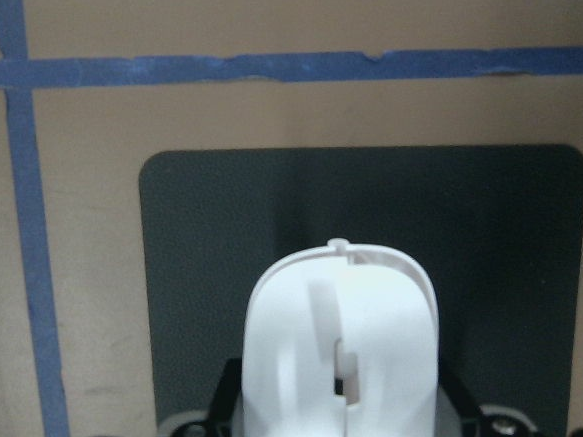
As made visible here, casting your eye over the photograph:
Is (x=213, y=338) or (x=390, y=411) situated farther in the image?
(x=213, y=338)

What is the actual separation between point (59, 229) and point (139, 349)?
0.054 metres

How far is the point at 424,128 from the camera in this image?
0.553ft

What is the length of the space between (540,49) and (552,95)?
17 mm

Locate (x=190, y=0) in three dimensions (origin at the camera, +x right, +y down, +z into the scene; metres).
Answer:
(-0.035, -0.076, 0.162)

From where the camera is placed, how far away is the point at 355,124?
0.168m

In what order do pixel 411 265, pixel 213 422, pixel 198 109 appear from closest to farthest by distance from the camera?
1. pixel 213 422
2. pixel 411 265
3. pixel 198 109

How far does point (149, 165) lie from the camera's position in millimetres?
170

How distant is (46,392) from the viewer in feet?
0.598

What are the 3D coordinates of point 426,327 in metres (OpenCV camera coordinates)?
(0.036, 0.029, 0.125)

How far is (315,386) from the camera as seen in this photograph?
12.5 cm

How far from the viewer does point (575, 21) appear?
163 mm

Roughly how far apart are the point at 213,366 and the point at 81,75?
0.118m

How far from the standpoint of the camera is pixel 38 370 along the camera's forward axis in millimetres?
181

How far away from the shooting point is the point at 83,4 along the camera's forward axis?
16.2cm

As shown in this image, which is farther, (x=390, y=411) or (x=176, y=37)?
(x=176, y=37)

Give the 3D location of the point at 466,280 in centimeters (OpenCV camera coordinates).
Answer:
(6.7, 2.4, 17.7)

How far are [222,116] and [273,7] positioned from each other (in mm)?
42

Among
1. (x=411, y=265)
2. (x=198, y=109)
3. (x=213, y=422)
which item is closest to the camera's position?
(x=213, y=422)

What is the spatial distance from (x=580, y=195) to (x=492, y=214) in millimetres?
34

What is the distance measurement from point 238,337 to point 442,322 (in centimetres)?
7.9

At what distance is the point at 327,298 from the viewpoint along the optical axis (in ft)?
0.405

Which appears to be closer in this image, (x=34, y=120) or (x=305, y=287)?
(x=305, y=287)
